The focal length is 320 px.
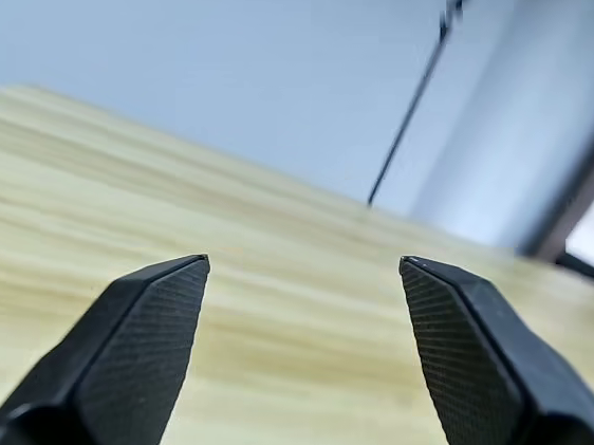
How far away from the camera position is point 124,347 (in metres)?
0.06

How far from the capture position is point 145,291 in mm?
68

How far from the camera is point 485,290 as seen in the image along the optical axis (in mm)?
67

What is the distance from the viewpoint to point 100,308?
0.07 m

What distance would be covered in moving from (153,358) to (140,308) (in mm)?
13

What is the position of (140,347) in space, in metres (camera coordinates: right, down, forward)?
(-0.032, 0.025, 0.065)

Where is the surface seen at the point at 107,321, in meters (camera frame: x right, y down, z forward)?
(-0.036, 0.019, 0.061)

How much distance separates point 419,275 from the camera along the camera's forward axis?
0.09 meters

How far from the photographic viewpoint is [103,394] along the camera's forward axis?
0.176 ft

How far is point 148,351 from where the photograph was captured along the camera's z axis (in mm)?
68

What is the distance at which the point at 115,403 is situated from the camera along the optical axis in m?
0.06

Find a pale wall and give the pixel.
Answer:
(238,62)
